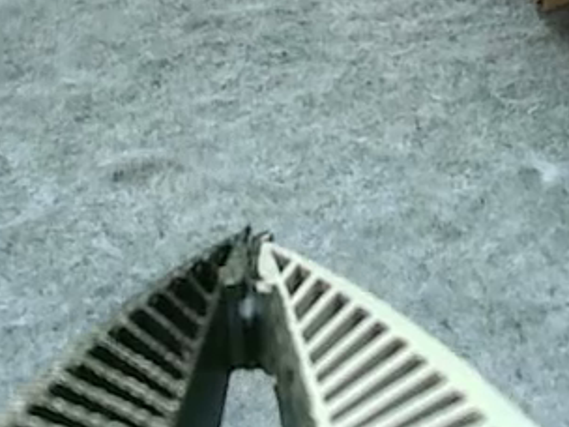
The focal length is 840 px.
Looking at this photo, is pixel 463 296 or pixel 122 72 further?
pixel 122 72

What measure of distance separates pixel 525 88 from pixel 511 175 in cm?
2.1

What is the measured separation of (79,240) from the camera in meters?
0.20

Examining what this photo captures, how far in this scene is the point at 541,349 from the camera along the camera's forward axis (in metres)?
0.17

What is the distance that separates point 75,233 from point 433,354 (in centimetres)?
11.9

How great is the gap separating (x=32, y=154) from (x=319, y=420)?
13.8 centimetres

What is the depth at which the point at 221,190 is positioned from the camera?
0.19 metres

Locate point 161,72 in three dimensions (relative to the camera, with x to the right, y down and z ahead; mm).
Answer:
(-31, -35, 210)

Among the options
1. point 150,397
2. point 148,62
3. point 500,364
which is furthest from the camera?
point 148,62

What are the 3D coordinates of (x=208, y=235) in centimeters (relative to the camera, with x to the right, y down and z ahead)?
(-1.7, 0.5, 19.1)

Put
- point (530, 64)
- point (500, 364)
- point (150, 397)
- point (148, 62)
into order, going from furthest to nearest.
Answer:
1. point (148, 62)
2. point (530, 64)
3. point (500, 364)
4. point (150, 397)

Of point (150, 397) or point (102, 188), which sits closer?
point (150, 397)

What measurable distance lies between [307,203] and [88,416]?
9.9 centimetres

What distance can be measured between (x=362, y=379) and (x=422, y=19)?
11.9 centimetres

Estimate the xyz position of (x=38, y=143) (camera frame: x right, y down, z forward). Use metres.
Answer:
(-0.061, -0.018, 0.211)

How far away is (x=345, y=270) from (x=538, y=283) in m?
0.04

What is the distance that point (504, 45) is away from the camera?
190 millimetres

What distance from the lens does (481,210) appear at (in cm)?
17.7

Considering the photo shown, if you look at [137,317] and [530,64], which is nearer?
[137,317]

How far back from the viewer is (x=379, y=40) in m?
0.20

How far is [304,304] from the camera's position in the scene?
11.6 centimetres

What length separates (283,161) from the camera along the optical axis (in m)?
0.19

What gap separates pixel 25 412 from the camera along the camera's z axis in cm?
9.4
